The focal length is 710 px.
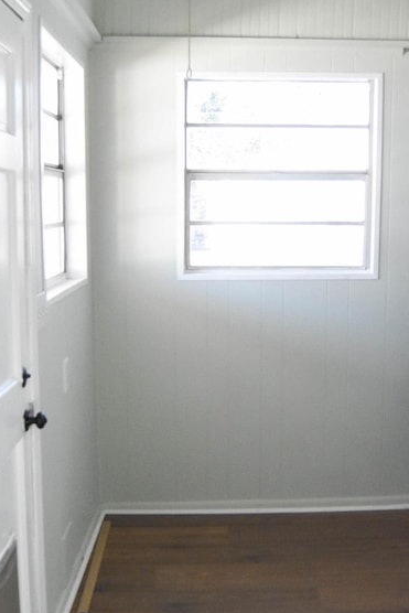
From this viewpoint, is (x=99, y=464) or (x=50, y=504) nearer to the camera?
(x=50, y=504)

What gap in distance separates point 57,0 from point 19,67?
2.08 feet

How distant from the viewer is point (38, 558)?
93.6 inches

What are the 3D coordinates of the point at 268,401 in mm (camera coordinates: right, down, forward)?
(330, 492, 3662)

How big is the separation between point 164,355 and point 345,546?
1271mm

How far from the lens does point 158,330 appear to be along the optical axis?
362 cm

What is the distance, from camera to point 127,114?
351cm

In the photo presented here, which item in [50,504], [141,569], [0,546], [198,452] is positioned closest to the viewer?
[0,546]

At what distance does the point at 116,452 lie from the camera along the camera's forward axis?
369 centimetres

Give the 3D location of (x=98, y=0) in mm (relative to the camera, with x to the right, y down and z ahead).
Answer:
(-506, -1465, 3450)

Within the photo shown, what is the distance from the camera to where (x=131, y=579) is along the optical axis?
3042mm

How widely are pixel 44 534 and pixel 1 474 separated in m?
0.56

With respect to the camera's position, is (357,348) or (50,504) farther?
(357,348)

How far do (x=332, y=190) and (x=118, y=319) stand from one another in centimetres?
127

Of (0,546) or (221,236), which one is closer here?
(0,546)

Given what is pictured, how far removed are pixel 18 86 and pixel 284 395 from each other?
2117 mm

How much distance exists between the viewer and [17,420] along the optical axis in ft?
7.06

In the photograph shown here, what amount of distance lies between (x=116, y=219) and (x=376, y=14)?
163 centimetres

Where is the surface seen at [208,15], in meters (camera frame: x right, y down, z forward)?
(0.02, -1.40, 3.46)

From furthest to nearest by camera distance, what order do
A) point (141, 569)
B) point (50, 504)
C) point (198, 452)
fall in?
point (198, 452) > point (141, 569) > point (50, 504)

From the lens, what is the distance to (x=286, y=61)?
138 inches

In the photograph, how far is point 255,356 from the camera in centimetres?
363

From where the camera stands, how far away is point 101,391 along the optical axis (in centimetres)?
365
